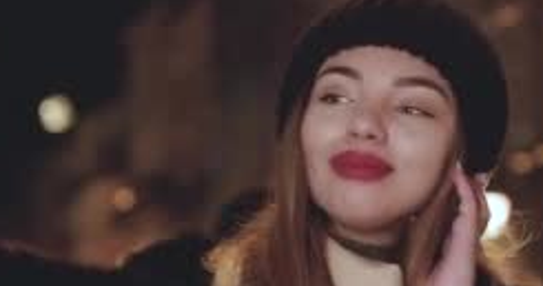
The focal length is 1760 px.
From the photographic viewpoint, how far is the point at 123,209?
68.3 metres

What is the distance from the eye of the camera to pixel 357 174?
2.80 meters

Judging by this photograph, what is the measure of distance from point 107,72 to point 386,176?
75722 millimetres

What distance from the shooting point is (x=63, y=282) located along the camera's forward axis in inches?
89.2

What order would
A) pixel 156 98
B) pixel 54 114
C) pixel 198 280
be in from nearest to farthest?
pixel 198 280
pixel 54 114
pixel 156 98

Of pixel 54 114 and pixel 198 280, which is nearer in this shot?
pixel 198 280

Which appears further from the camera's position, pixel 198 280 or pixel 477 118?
pixel 477 118

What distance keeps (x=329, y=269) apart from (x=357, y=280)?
0.17 ft

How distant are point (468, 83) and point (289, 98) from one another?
1.01 ft

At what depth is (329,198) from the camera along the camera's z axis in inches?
110

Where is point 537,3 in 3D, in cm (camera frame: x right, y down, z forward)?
(506, -265, 3374)

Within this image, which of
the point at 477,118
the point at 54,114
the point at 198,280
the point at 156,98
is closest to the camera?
the point at 198,280

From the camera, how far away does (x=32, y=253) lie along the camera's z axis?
227cm

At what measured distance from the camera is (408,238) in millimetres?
2920

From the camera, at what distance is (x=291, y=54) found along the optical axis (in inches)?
121

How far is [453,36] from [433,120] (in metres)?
0.16

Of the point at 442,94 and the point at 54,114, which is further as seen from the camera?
the point at 54,114

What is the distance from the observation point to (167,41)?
220 feet

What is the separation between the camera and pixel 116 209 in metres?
70.3

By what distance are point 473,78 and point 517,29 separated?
3269 centimetres

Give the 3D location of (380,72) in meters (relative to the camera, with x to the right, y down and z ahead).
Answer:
(0.18, -0.12, 2.90)

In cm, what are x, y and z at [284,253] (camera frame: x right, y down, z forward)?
(2, 17, 274)

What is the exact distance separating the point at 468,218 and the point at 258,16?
2044 inches
